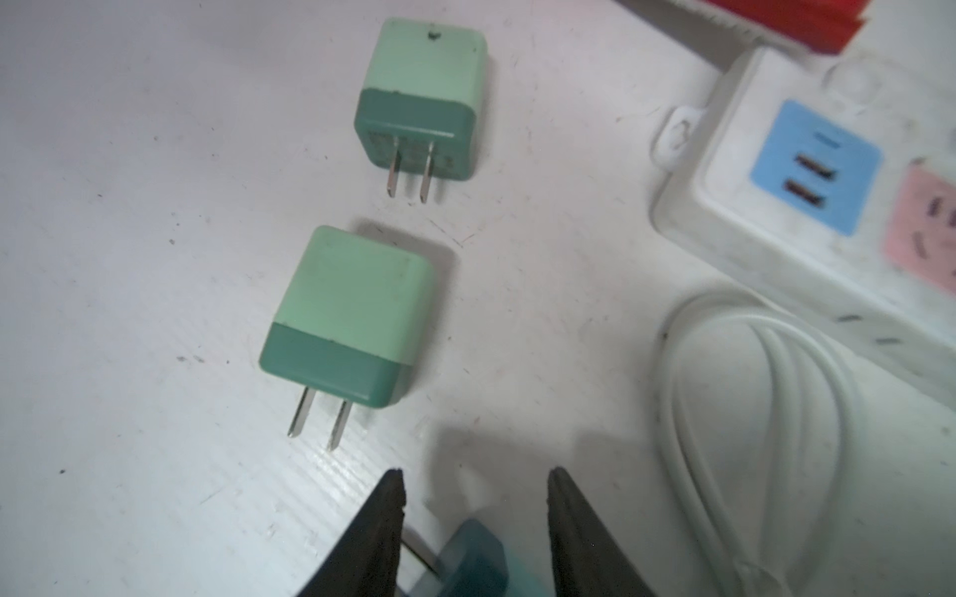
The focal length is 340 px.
What move in the gripper's own frame would carry the fingertips to the green plug @ <419, 100>?
(A) left by 1 inch / down by 4 inches / forward by 3 inches (B) left by 1 inch / up by 4 inches / forward by 3 inches
(B)
